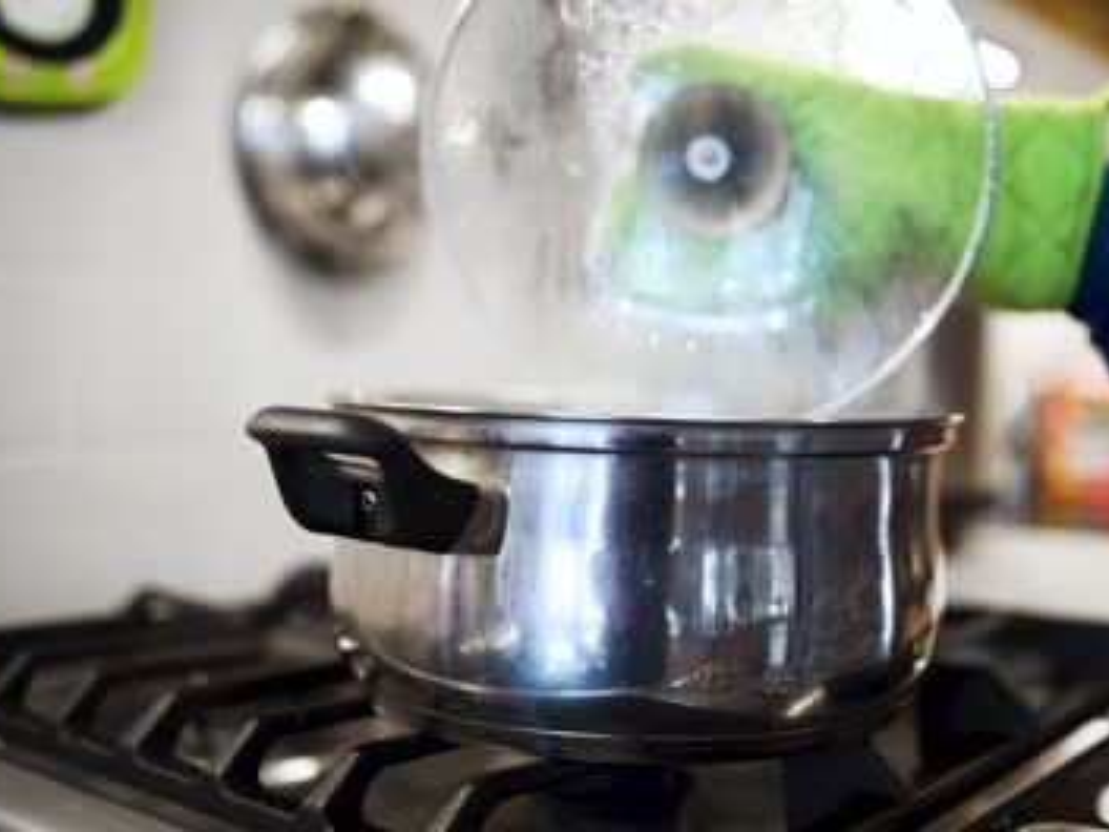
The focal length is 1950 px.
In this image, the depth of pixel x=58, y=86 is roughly 102 cm.
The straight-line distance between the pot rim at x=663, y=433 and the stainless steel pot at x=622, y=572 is 5 cm.
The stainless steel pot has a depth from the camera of 70 cm.
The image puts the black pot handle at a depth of 70 cm.
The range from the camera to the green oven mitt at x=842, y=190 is 93 cm.
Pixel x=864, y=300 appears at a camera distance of 91 cm.
